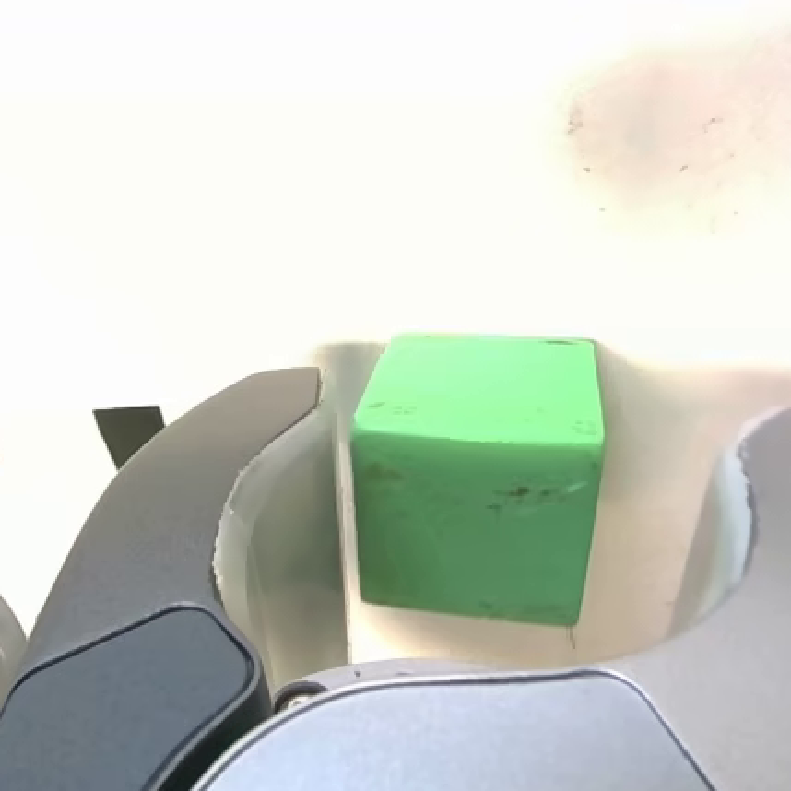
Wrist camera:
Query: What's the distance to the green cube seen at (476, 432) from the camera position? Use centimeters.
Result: 10.3 centimeters from the camera.
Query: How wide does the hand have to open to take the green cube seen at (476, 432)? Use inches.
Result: Around 1.4 inches, I'd say.
